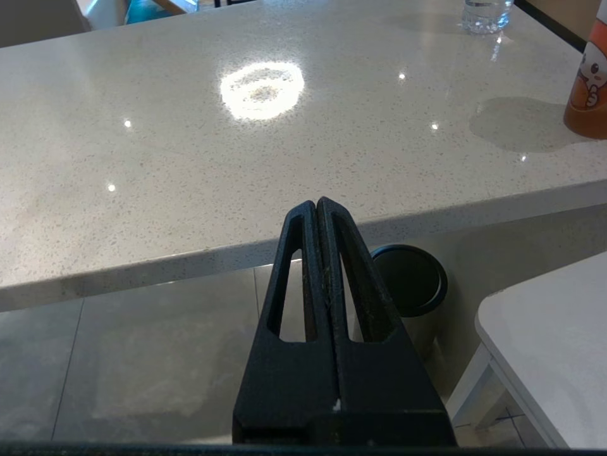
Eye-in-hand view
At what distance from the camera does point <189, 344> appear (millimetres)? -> approx. 1219 mm
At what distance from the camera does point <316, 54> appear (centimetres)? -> approx. 61.2 cm
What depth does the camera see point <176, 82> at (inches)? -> approx. 23.4 in
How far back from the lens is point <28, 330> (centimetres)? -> approx. 128.2 cm
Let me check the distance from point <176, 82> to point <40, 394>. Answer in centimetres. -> approx. 106.7 cm
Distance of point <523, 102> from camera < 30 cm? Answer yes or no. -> no
